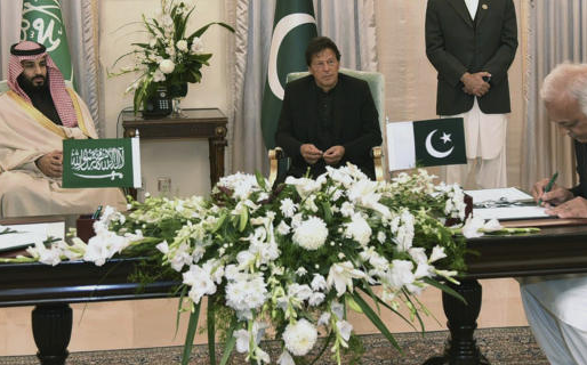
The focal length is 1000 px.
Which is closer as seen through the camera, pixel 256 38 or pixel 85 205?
pixel 85 205

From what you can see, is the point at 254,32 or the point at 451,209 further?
the point at 254,32

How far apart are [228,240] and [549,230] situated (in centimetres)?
110

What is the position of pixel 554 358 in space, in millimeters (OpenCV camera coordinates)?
(901, 609, 3542)

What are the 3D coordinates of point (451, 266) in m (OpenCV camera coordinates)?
(0.43, 0.23, 2.73)

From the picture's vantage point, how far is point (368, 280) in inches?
98.1

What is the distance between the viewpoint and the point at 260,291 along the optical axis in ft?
7.75

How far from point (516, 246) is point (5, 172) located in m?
3.19

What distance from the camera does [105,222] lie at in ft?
9.15

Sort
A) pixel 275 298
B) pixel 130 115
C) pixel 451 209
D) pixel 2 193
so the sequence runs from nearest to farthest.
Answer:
pixel 275 298 < pixel 451 209 < pixel 2 193 < pixel 130 115

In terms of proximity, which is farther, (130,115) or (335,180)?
(130,115)

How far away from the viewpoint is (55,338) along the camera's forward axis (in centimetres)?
308

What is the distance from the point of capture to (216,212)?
2544 millimetres

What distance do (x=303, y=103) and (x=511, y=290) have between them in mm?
1496

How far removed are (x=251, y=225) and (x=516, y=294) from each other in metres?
3.13

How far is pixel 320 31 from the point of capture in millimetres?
7163

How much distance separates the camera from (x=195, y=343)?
450cm

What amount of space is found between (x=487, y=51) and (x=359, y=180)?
12.2 ft

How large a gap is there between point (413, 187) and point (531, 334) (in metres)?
1.76

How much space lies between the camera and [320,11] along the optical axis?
712 cm

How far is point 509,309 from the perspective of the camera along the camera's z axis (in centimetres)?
499

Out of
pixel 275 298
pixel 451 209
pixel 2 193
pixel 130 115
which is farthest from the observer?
pixel 130 115

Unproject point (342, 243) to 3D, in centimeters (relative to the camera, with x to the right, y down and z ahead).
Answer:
(12, 15, 252)
